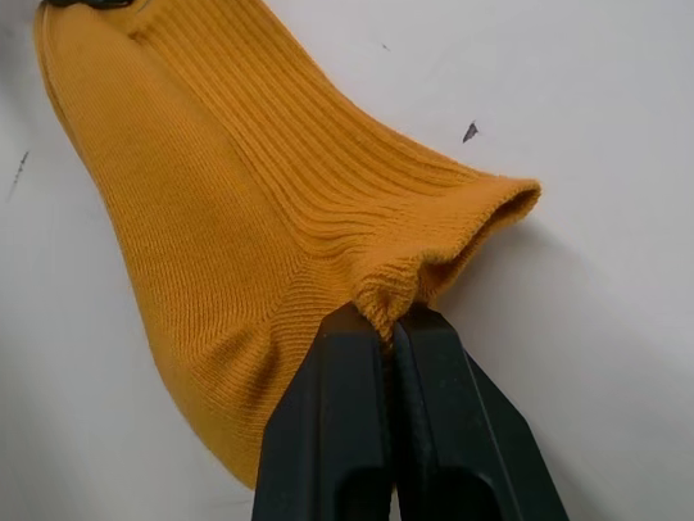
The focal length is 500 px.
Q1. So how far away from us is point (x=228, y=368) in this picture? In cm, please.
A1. 11 cm.

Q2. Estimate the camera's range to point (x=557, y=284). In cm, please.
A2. 12 cm.

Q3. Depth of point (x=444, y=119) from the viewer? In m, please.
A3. 0.15 m.

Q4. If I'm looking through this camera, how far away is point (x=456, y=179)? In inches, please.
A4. 5 in.

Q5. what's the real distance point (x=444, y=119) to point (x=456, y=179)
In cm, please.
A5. 4 cm.

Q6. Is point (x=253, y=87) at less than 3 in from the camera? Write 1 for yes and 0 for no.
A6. 0

